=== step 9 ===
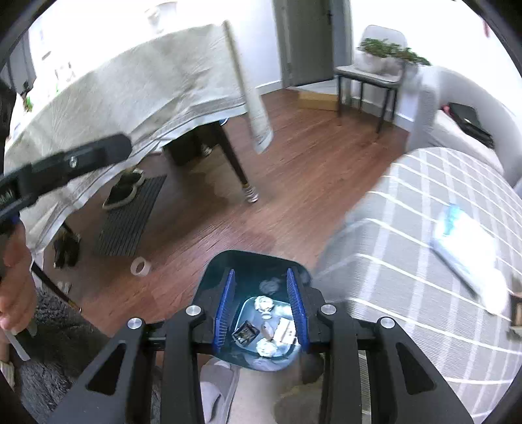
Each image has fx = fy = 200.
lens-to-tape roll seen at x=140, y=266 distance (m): 0.737
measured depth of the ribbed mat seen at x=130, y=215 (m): 0.955
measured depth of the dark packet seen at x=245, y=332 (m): 0.534
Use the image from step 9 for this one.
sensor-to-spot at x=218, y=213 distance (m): 0.871
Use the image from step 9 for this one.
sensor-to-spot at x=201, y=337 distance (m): 0.066
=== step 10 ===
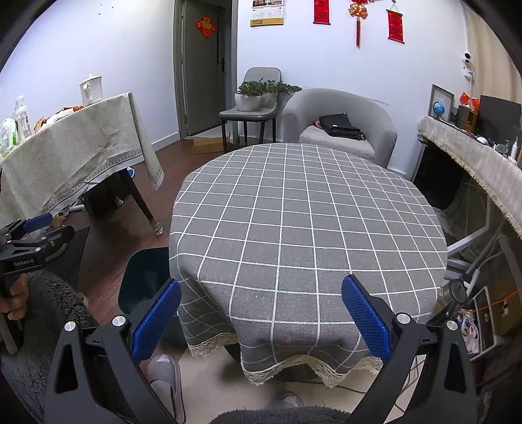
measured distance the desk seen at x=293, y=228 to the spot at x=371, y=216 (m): 0.131
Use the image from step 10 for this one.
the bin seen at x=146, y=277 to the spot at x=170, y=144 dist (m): 2.083
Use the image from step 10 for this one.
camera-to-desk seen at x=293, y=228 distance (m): 0.255
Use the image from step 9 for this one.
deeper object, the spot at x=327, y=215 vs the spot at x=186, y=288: spot at x=327, y=215
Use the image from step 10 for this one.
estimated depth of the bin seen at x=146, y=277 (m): 0.558
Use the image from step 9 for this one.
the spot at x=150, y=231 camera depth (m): 0.864
